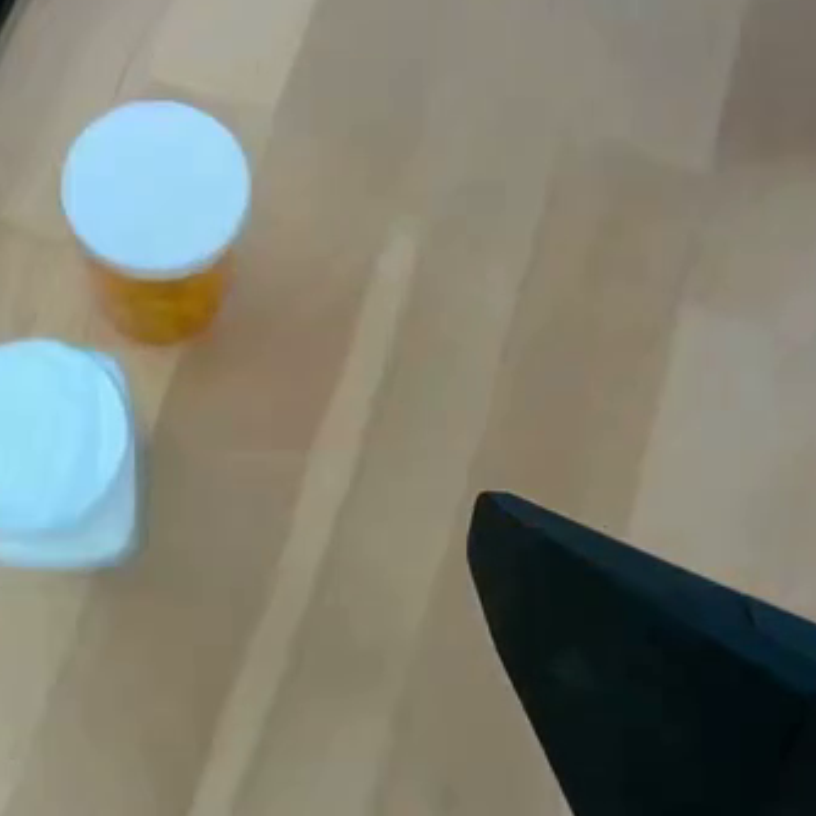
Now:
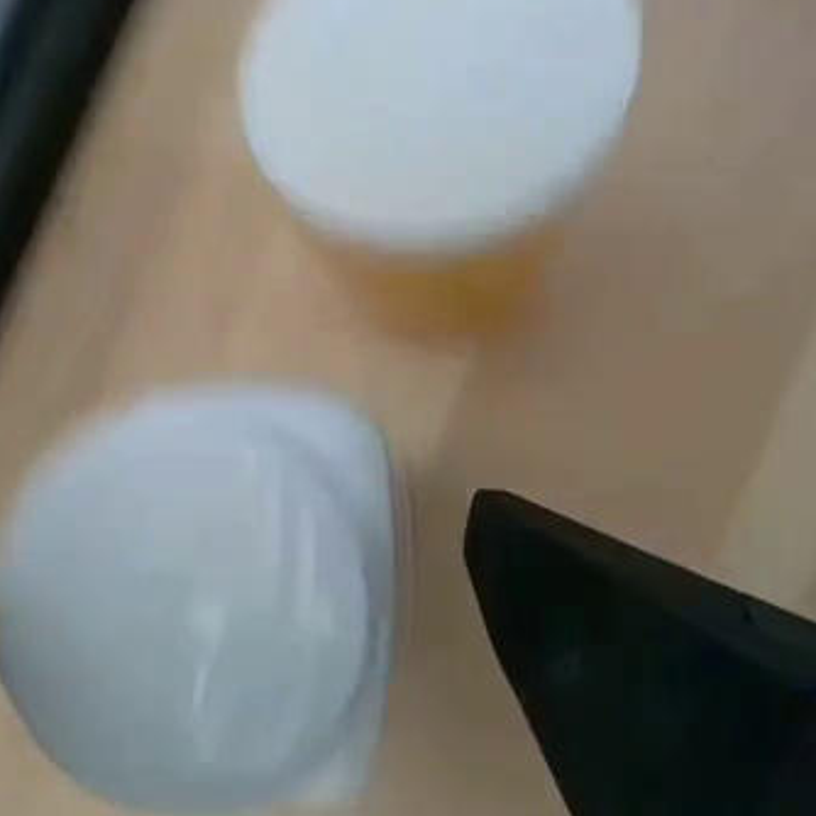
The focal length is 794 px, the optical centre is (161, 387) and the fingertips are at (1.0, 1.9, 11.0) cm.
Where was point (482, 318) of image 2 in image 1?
[185, 332]
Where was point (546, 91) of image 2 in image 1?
[210, 204]
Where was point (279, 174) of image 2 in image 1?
[79, 230]
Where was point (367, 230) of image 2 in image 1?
[133, 265]
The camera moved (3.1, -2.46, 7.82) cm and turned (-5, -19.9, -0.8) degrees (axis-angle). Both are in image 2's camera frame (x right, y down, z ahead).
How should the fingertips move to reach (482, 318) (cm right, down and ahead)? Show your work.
Match in image 1: (185, 332)
Lens distortion: small
Corrected for the turn = (185, 332) rotated by (5, 19.9, 0.8) degrees = (479, 257)
Shift in y = 257 - 318 = -61 px
Pixels from centre = 257 - 387 = -130 px
Depth = (focal length * move down - pixels from centre * move ahead) / shift = (794 * (-2.46) - (-130) * 7.82) / (-61) = (-1953.24 - (-1016.6)) / (-61) = -936.64 / (-61) = 15.4 cm
Right of the camera = (x - centre x) * depth / focal length = (482 - 161) * 15.4 / 794 = 6.2 cm
Down from the camera = (y - centre y) * depth / focal length = (318 - 387) * 15.4 / 794 = -1.3 cm
Offset = (right, down, depth) - fingertips = (6.2, -1.3, 15.4) - (1.0, 1.9, 11.0) = (5.2, -3.2, 4.4) cm
If I closed now, would that point be between the fingertips? no
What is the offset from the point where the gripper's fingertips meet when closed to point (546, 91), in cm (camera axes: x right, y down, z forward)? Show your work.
Match in image 1: (210, 204)
Lens distortion: small
Corrected for the turn = (210, 204) rotated by (5, 19.9, 0.8) degrees = (514, 111)
Shift in x = 514 - 546 = -32 px
Pixels from centre = 514 - 161 = 353 px
Depth = (focal length * move right - pixels from centre * move ahead) / shift = (794 * 3.1 - 353 * 7.82) / (-32) = (2461.4 - 2760.46) / (-32) = -299.06 / (-32) = 9.3 cm
Right of the camera = (x - centre x) * depth / focal length = (546 - 161) * 9.3 / 794 = 4.5 cm
Down from the camera = (y - centre y) * depth / focal length = (91 - 387) * 9.3 / 794 = -3.5 cm
Offset = (right, down, depth) - fingertips = (4.5, -3.5, 9.3) - (1.0, 1.9, 11.0) = (3.5, -5.4, -1.7) cm
If I closed now, would that point be between the fingertips? no
